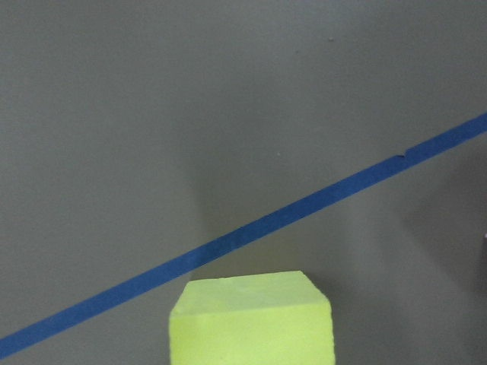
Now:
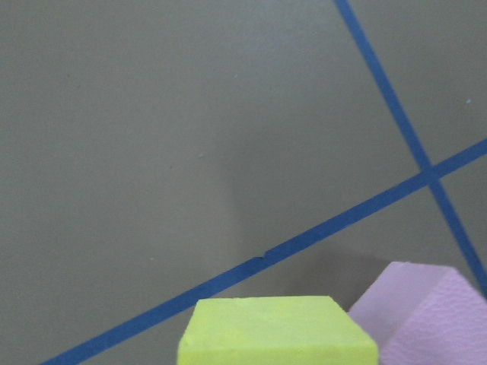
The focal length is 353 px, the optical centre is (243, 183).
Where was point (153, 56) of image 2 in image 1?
out of view
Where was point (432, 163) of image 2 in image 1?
out of view
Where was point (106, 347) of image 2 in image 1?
[218, 258]
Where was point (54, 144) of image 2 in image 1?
out of view
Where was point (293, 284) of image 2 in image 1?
[445, 187]
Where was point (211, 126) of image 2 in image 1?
out of view
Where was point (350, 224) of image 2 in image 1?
out of view
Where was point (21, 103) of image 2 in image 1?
out of view
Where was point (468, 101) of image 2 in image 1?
out of view
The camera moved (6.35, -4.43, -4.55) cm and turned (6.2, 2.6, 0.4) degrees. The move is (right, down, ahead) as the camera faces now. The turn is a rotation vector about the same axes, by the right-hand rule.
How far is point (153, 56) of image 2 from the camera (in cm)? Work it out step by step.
In image 1: out of view, so can't triangulate
Depth ≈ 24.2 cm
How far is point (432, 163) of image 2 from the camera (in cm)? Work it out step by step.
In image 1: out of view, so can't triangulate
Depth ≈ 25.3 cm
